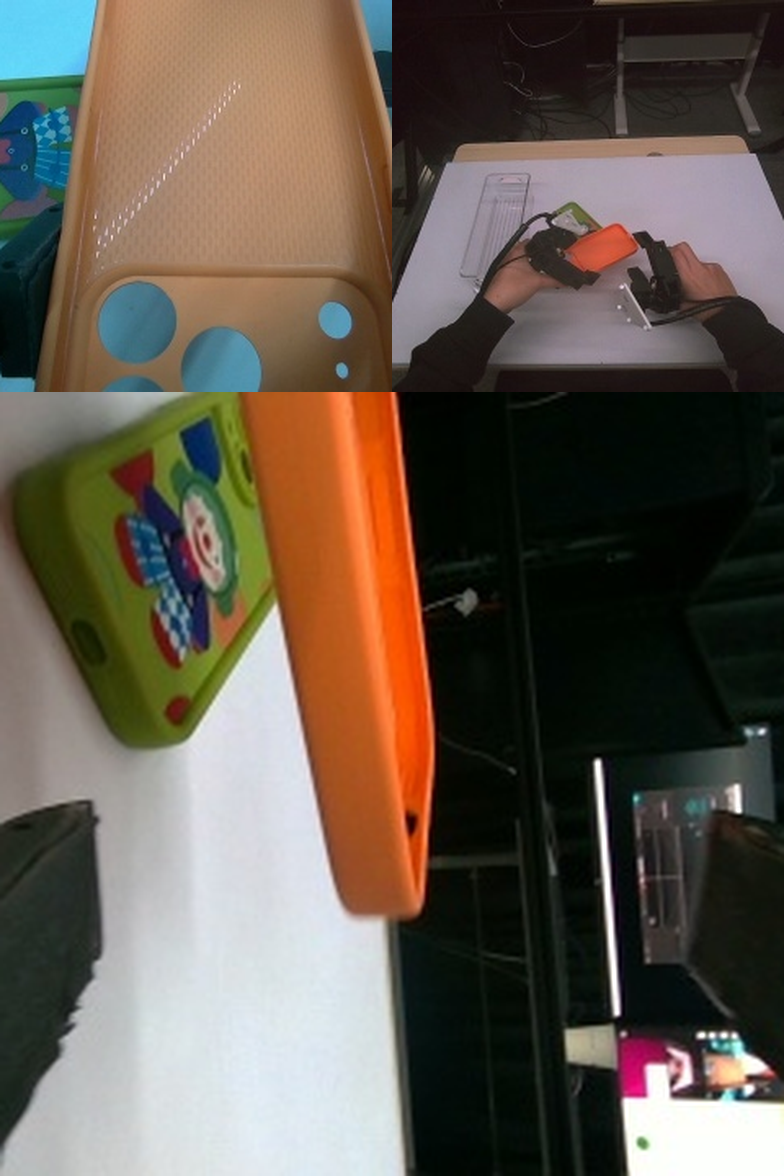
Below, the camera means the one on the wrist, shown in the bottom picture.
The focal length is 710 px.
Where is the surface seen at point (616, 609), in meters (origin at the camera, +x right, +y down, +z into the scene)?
(0.559, -0.442, 1.853)

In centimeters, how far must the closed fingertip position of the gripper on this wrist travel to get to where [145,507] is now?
12.7

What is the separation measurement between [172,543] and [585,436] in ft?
4.704

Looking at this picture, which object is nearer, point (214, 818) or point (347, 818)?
point (347, 818)

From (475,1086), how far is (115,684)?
1.945 metres

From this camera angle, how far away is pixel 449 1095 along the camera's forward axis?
75.56 inches

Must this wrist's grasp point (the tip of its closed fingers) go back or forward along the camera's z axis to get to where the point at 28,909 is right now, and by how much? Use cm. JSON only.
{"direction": "back", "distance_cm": 4.4}

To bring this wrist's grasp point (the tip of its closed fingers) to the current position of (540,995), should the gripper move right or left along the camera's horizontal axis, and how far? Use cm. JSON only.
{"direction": "right", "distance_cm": 22.8}

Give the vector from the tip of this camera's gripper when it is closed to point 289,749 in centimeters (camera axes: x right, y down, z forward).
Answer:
(-4.3, -2.2, 19.6)

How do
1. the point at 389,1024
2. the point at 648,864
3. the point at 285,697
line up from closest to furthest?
the point at 285,697 → the point at 389,1024 → the point at 648,864

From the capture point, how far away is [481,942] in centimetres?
185.4

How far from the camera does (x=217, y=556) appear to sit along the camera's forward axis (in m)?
0.228

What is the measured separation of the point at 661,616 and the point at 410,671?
184.8cm

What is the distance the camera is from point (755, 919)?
0.274 ft

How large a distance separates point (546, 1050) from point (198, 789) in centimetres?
102.0

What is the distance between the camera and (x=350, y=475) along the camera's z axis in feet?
0.245

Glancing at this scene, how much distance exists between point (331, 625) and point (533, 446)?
5.046ft

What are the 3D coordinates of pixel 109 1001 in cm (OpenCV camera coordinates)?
(-7.0, 5.4, 16.9)

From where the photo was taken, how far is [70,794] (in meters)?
0.161

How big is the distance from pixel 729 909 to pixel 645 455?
1.519 m

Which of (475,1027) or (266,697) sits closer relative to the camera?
(266,697)

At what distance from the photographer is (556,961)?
3.685 ft

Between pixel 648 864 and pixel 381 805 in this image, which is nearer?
pixel 381 805

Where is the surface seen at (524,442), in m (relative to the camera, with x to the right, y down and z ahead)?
(0.260, -0.683, 1.446)

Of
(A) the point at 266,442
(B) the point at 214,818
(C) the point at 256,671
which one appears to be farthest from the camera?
(C) the point at 256,671

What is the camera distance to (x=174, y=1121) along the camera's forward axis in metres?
0.192

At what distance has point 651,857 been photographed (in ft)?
5.532
